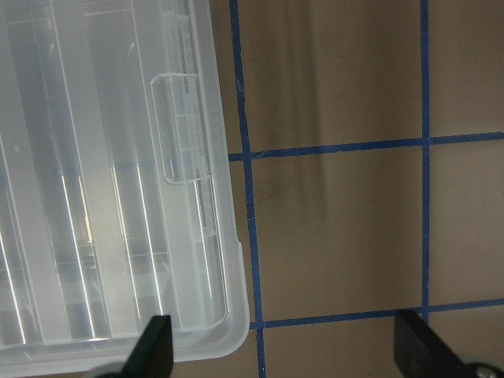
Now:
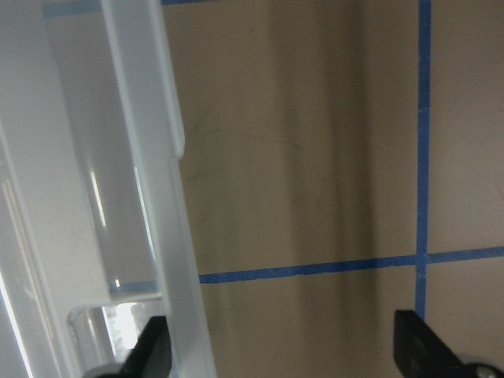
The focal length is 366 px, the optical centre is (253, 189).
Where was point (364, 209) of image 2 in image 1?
[385, 102]
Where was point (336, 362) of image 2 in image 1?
[366, 221]
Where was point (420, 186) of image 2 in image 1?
[423, 86]
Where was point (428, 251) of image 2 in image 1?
[430, 135]
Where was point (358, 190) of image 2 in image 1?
[382, 88]
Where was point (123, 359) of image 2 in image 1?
[212, 216]
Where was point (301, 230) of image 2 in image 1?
[342, 117]
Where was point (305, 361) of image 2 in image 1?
[344, 220]
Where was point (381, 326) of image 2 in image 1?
[398, 193]
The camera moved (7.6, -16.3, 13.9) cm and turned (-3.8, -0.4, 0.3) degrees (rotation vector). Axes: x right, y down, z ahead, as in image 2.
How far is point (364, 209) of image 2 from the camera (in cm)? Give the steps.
In image 1: (385, 102)
Lens distortion: small
Without the rotation = (385, 102) rotated by (3.8, 0.4, -0.3) degrees = (390, 75)
Shift in y = 75 - 209 = -134 px
Pixels from centre = 75 - 189 = -114 px
Depth = (focal length * move down - pixels from centre * move ahead) / shift = (366 * (-16.3) - (-114) * 13.9) / (-134) = (-5965.8 - (-1584.6)) / (-134) = -4381.2 / (-134) = 32.7 cm
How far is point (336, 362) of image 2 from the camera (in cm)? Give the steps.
In image 1: (366, 221)
Lens distortion: small
Without the rotation = (366, 221) rotated by (3.8, 0.4, -0.3) degrees = (369, 196)
Shift in y = 196 - 362 = -166 px
Pixels from centre = 196 - 189 = 7 px
Depth = (focal length * move down - pixels from centre * move ahead) / shift = (366 * (-16.3) - 7 * 13.9) / (-166) = (-5965.8 - 97.3) / (-166) = -6063.1 / (-166) = 36.5 cm
